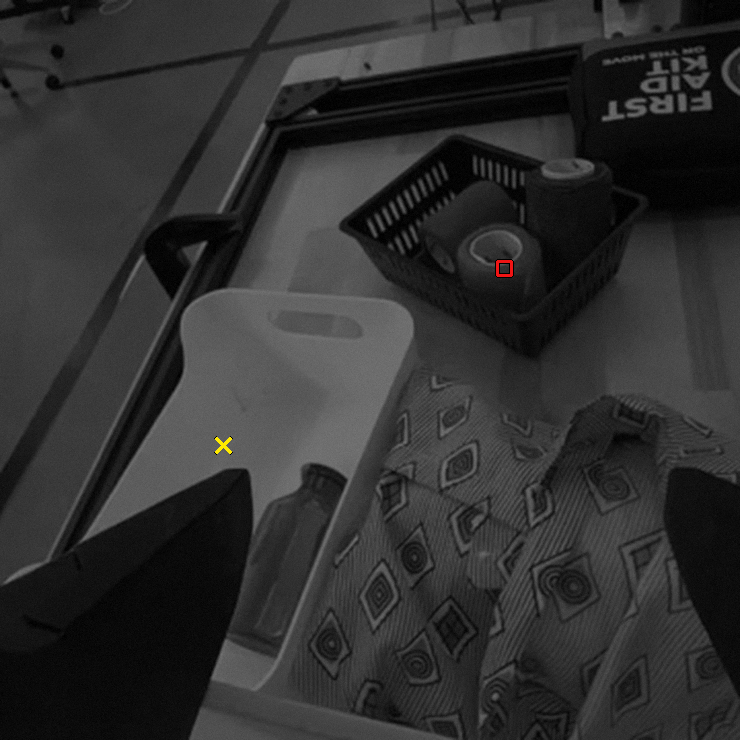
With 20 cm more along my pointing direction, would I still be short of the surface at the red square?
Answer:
Yes
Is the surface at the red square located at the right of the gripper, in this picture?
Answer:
Yes
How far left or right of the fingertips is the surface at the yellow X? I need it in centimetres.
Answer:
Left 11.6 cm
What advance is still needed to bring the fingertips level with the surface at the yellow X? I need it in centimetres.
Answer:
25.6 cm
